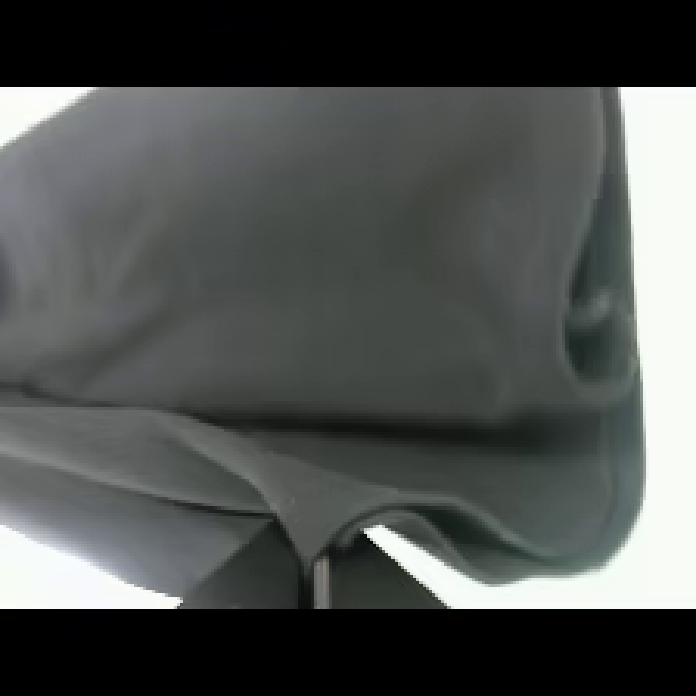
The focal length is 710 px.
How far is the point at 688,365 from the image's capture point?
19.9cm

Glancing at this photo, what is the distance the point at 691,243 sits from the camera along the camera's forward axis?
0.191 m
